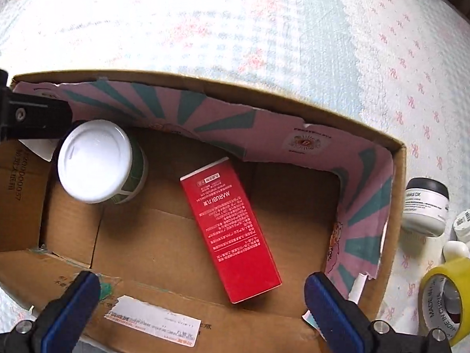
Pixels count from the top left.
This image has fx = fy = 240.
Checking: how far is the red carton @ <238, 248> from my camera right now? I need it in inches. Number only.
6.8

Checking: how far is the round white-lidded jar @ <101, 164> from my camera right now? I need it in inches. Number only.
7.0

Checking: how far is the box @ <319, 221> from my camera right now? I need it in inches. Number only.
7.8

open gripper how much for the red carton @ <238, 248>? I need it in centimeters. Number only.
4.0

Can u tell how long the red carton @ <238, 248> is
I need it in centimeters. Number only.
10.4

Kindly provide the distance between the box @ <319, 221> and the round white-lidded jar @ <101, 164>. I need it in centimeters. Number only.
19.1

